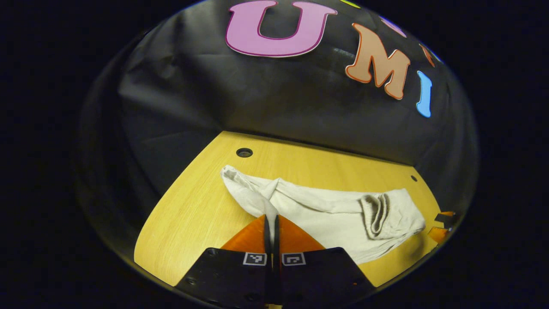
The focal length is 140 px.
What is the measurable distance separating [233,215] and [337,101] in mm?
444

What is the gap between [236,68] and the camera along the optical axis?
299mm

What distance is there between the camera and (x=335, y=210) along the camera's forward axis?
0.816 ft

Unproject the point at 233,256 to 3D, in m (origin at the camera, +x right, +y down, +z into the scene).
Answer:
(-0.027, 0.073, 0.065)

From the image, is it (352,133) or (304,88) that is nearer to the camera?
(304,88)

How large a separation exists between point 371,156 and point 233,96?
0.610 m

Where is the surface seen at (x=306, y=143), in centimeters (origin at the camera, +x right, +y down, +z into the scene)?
(11.8, -6.0, 49.5)

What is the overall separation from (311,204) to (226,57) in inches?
18.57

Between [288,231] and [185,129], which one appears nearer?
[288,231]

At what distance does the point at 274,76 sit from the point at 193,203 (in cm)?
41.1

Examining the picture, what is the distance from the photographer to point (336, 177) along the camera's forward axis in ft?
1.193

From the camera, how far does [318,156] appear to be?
0.448 meters

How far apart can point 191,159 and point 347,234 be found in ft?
1.939

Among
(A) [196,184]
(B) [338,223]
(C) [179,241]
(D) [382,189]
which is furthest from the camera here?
(D) [382,189]

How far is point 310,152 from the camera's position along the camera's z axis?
0.463m

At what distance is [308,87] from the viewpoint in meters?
0.343

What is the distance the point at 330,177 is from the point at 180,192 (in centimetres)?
38.8

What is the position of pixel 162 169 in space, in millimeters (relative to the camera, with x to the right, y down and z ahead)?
(-501, 61, 465)

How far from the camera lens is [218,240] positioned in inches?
7.01

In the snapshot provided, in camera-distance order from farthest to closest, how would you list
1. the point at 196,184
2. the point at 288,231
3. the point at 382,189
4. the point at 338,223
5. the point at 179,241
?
the point at 382,189
the point at 196,184
the point at 338,223
the point at 179,241
the point at 288,231

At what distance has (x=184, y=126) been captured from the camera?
1.382 feet

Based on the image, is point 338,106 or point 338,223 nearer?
point 338,223

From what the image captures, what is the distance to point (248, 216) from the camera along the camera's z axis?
23.4 cm
